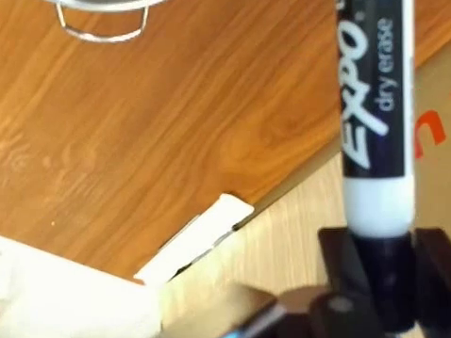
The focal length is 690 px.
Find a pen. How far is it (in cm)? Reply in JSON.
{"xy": [378, 90], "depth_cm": 14.9}
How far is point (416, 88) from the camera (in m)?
0.376
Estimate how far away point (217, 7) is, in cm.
33.5
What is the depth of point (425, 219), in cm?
34.2
